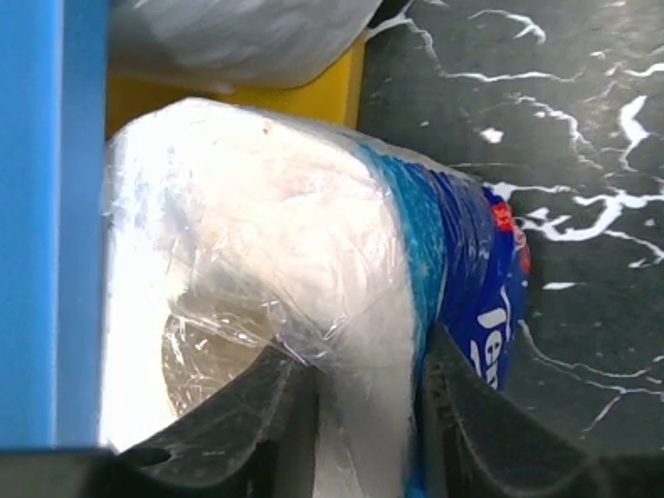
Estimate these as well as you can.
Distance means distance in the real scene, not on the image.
- Distance between pixel x=374, y=424 and pixel x=76, y=411 please
- Roughly 2.7 inches
- Distance between pixel x=432, y=118 and pixel x=182, y=229 please
- Roughly 5.2 inches
- Distance between pixel x=79, y=357 and pixel x=241, y=283 please
- Roughly 1.6 inches
- Okay, pixel x=79, y=357 versus pixel x=19, y=483: which one's closer to the camera?
- Pixel x=19, y=483
- Please report how much more distance separates the camera from pixel x=432, y=118 than from pixel x=182, y=229.
- Roughly 4.0 inches
- Which has the larger depth value, pixel x=76, y=411 or pixel x=374, y=424?
- Pixel x=76, y=411
